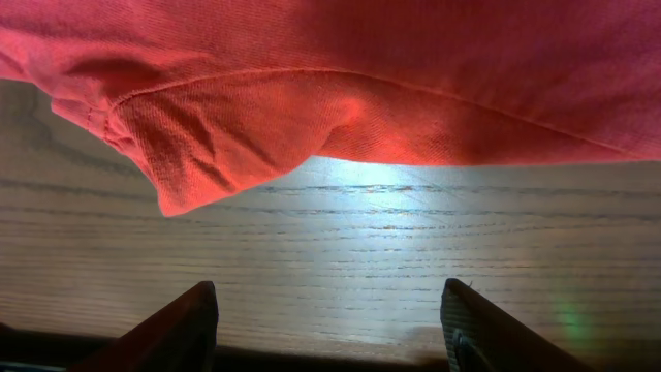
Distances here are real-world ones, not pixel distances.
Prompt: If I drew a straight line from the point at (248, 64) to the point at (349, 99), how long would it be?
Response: The segment joining the point at (248, 64) and the point at (349, 99) has a length of 3.3cm.

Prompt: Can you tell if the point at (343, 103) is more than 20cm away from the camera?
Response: No.

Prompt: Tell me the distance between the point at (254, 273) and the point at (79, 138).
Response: The segment joining the point at (254, 273) and the point at (79, 138) has a length of 10.0cm.

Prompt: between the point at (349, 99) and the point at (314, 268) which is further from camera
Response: Of the pair the point at (349, 99) and the point at (314, 268), the one farther out is the point at (314, 268).

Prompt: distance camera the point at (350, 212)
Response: The point at (350, 212) lies at roughly 13.9cm from the camera.

